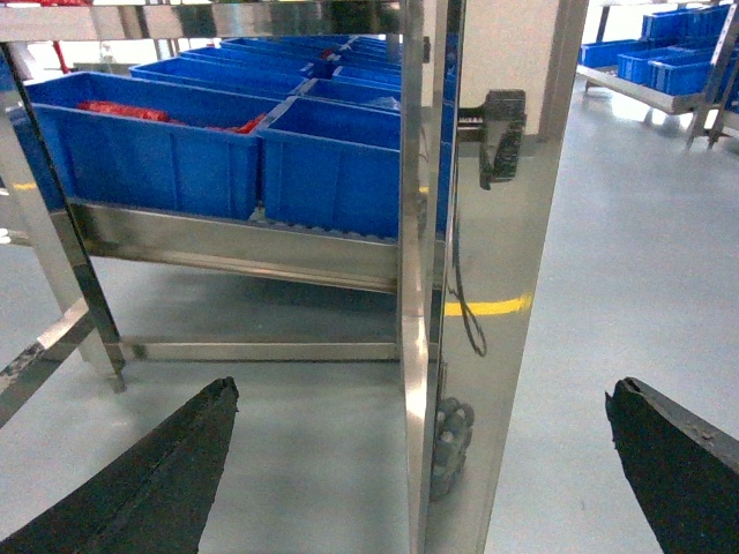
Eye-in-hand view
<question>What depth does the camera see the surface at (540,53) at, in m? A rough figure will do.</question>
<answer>About 0.14 metres.</answer>
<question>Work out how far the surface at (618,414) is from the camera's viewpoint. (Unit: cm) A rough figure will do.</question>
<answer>I'd say 10 centimetres.</answer>
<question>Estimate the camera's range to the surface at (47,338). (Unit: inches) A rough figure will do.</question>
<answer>Roughly 28 inches.</answer>
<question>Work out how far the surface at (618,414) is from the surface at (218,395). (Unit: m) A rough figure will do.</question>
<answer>Best guess: 0.08 metres.</answer>
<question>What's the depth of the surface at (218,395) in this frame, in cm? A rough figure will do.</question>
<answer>Around 9 centimetres.</answer>
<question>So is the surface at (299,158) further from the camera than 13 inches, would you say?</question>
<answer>yes</answer>
